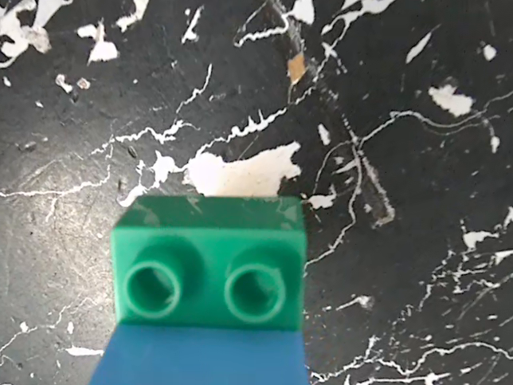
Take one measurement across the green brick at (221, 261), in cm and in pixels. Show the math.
True span ≈ 3.1 cm
Opposite edges: (112, 257), (303, 264)
Span in the image = √((303 − 112)² + (264 − 257)²) = 191 px
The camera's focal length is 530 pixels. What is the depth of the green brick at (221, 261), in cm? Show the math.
Distance from the camera = focal length × true span / span in the image = 530 × 3.1 / 191 = 8.6 cm
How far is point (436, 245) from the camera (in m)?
0.197
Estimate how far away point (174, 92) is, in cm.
18.9
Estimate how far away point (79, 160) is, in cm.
20.1
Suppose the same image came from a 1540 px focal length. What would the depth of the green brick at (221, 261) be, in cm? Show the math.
Distance from the camera = focal length × true span / span in the image = 1540 × 3.1 / 191 = 25.0 cm
